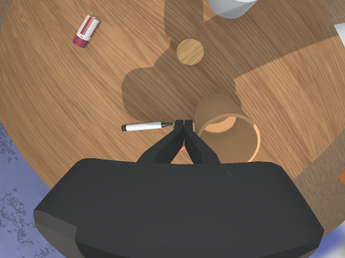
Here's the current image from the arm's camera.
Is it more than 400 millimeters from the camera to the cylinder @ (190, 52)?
No.
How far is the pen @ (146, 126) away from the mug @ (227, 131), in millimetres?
126 millimeters.
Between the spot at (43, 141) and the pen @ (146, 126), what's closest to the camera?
The pen @ (146, 126).
